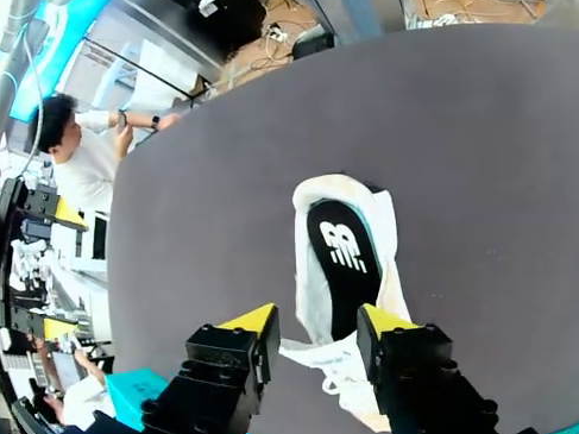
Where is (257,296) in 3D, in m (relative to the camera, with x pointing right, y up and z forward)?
(-0.049, -0.116, 0.354)

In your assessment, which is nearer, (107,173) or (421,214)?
(421,214)

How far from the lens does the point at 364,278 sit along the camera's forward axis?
216 millimetres

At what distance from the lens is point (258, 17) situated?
5.463 ft

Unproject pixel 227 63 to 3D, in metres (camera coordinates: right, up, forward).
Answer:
(-0.557, 1.273, 1.790)

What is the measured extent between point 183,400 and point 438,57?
1.395 ft

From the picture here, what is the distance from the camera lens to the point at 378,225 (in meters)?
0.200

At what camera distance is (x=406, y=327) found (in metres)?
0.084

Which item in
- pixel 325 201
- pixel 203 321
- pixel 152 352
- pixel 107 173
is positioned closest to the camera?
pixel 325 201

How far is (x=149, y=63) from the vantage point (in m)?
1.476

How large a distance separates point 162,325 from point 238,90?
0.528 metres

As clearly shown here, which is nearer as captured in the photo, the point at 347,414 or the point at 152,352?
the point at 347,414

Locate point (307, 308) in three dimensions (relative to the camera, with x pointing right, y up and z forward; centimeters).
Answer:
(1.5, -8.5, 22.2)

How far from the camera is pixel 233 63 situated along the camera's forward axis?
1788 mm

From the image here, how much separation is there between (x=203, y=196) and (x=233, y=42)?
1965 mm

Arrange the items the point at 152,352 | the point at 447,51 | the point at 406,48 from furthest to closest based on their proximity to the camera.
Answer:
the point at 152,352 → the point at 406,48 → the point at 447,51

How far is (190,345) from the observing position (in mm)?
75

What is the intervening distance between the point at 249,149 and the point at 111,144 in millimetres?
976

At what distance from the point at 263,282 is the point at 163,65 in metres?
1.869

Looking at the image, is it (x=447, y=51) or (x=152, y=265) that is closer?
(x=447, y=51)

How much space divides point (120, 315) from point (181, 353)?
360mm

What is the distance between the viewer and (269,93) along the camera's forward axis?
41.1cm

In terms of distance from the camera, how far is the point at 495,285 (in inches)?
7.75
